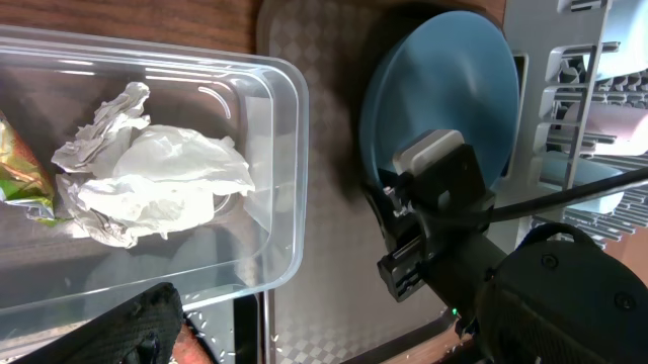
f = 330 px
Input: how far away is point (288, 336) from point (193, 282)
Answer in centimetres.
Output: My estimate is 18.1 centimetres.
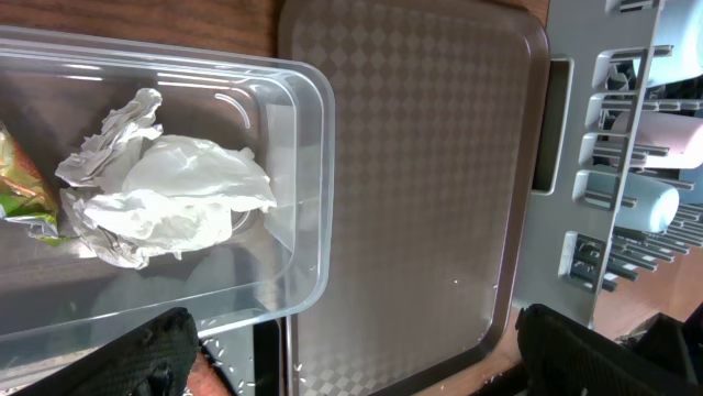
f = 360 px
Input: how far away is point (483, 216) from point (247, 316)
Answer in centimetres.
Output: My estimate is 30.3 centimetres.
